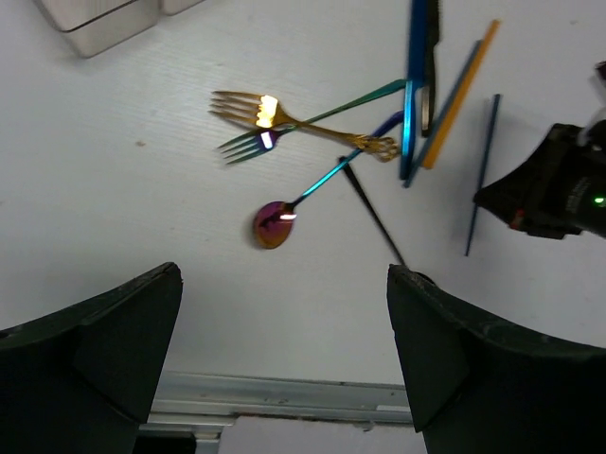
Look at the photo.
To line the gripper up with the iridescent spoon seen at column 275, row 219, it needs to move 0.6 inches left.
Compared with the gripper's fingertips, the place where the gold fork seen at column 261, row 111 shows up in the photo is higher.
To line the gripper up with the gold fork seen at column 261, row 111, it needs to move 1.1 inches left.
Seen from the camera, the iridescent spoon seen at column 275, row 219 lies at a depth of 13.8 inches.
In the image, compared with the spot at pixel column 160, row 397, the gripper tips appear higher.
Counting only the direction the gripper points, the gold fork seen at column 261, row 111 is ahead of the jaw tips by 8.7 inches.
